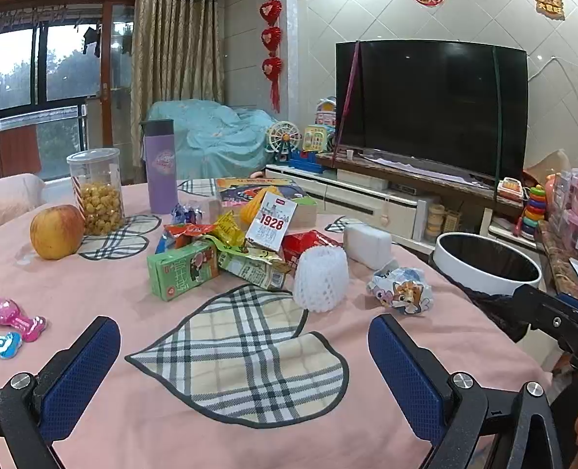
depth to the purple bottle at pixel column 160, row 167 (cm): 54
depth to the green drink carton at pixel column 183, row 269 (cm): 33
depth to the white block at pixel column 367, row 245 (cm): 41
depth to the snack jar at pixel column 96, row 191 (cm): 45
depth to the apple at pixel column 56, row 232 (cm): 34
